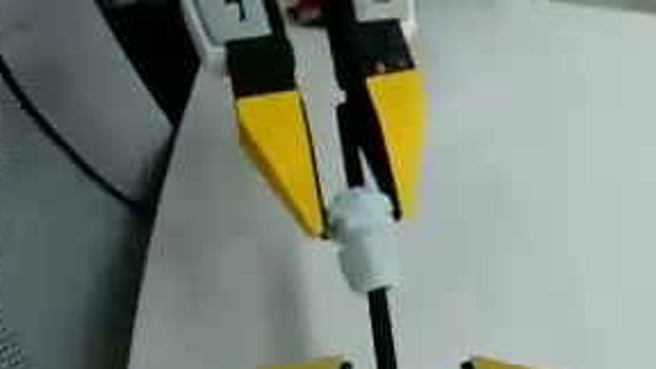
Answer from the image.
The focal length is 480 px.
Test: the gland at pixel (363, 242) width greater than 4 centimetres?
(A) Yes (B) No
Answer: B
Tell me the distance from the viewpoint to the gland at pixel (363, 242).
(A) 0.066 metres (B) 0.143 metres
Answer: B
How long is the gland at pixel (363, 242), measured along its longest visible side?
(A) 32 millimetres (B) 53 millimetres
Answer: A
